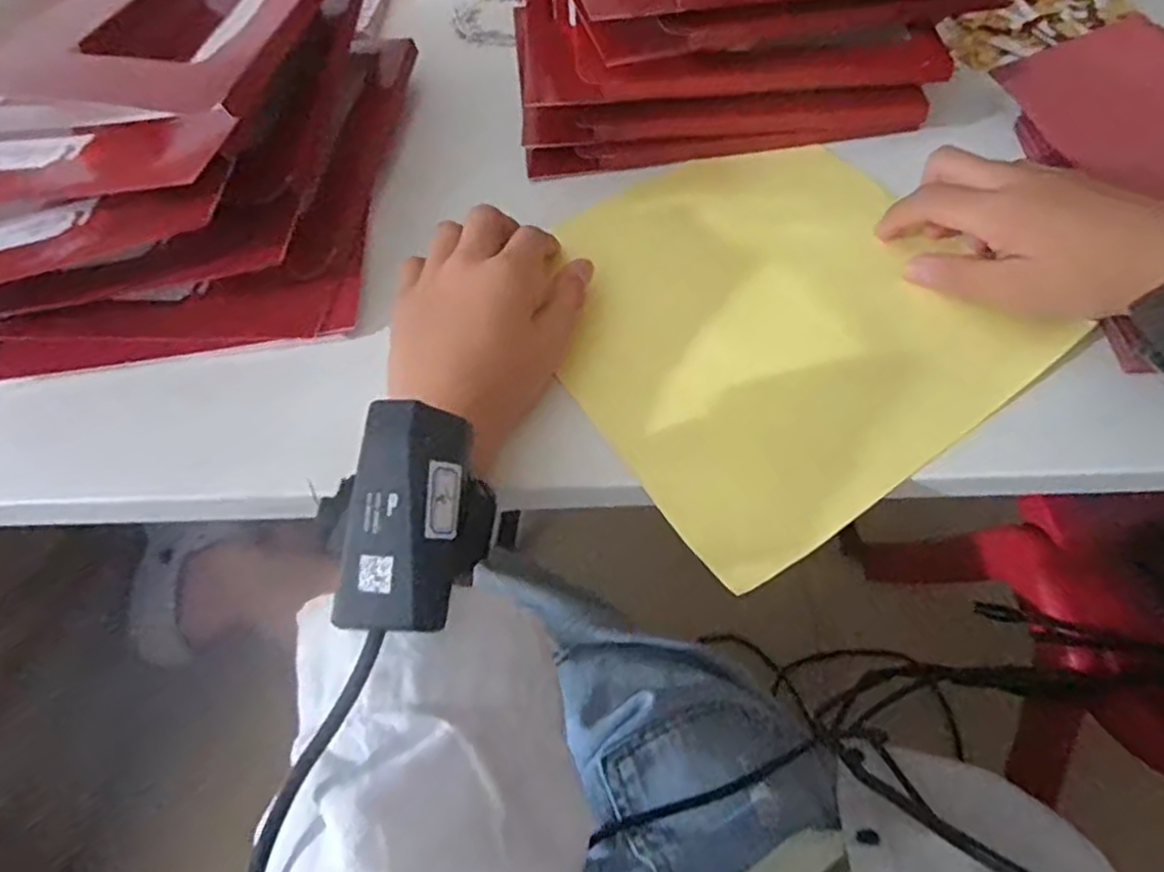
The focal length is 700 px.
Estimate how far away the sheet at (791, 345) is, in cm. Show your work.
Endpoints: (735, 595), (1089, 323)
Actual size ~ 22.2 cm
Size in pixels = sqrt((1089 - 735)**2 + (595 - 323)**2) = 446 px
Distance = focal length * actual size / size in pixels = 700 * 22.2 / 446 = 34.8 cm
